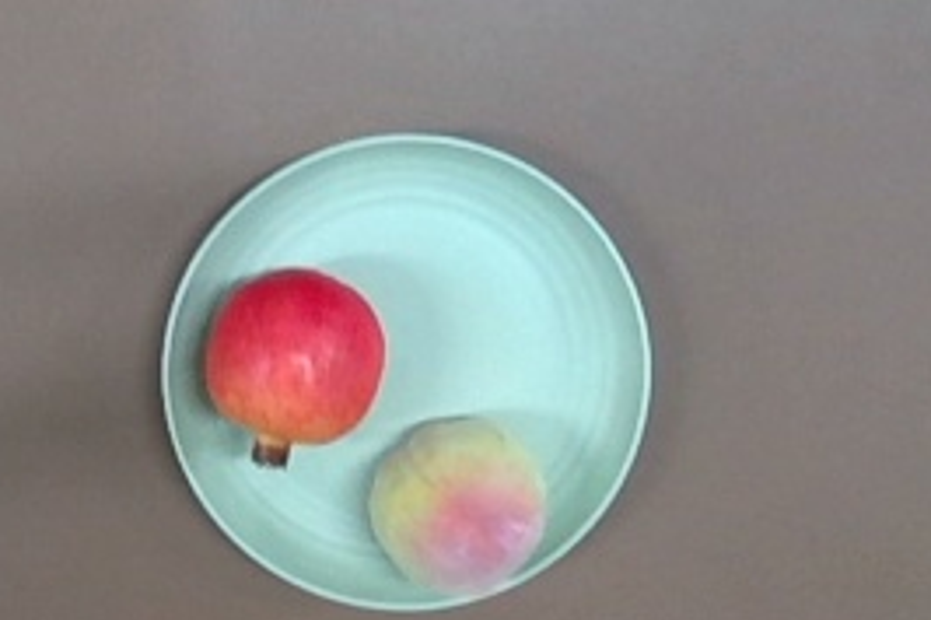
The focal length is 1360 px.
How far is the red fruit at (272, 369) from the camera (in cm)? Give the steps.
Real size ≈ 7.6 cm
Edge pixels: (216, 398), (375, 318)
Apparent size = √((375 - 216)² + (398 - 318)²) = 178 px
Distance from the camera = focal length × real size / apparent size = 1360 × 7.6 / 178 = 58.1 cm
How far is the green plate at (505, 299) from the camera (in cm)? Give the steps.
Real size ≈ 22.4 cm
Edge pixels: (162, 371), (649, 371)
Apparent size = 649 - 162 = 487 px
Distance from the camera = focal length × real size / apparent size = 1360 × 22.4 / 487 = 62.6 cm
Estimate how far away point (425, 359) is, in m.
0.637
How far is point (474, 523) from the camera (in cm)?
58.0
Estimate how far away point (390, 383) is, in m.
0.638
